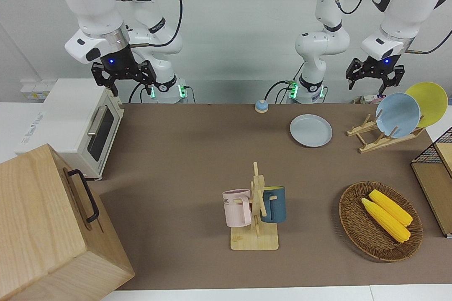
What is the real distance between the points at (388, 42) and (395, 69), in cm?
13.2
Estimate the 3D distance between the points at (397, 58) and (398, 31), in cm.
9.0
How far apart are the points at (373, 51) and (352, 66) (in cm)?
11.7
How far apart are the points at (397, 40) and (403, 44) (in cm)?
1.9
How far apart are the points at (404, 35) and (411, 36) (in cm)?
1.9
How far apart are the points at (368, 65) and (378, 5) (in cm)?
15.7
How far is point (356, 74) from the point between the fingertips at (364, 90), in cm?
6.6
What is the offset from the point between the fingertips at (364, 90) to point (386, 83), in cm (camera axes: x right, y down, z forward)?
3.9, -0.6, -5.3
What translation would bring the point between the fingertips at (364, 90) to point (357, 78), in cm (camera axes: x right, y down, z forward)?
-4.5, -2.4, -4.5
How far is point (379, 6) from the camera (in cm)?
63.3
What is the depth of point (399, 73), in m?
0.734
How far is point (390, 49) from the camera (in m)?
0.628
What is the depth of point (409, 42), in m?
0.630
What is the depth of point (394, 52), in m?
0.644
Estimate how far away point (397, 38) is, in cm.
62.1
